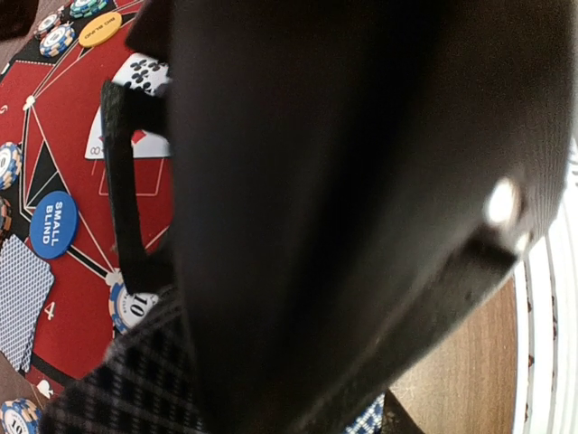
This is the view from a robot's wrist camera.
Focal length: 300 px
Prompt: Estimate the real-world distance between the surface at (63, 332) and the blue button seen at (53, 224). Answer in a sentence.
Response: A straight line from the surface at (63, 332) to the blue button seen at (53, 224) would be 7.4 centimeters long.

Prompt: How far is the blue button seen at (53, 224) from me, looking through this camera? Answer in a sentence.
Response: The blue button seen at (53, 224) is at a depth of 16.5 centimeters.

Prompt: Along the viewing direction, how far away is the surface at (115, 26)? Answer in a sentence.
Response: Relative to the camera, the surface at (115, 26) sits at a depth of 21.0 centimeters.

Prompt: Distance of the surface at (63, 332) from the lens? Answer in a sentence.
Response: The surface at (63, 332) is at a depth of 15.2 centimeters.

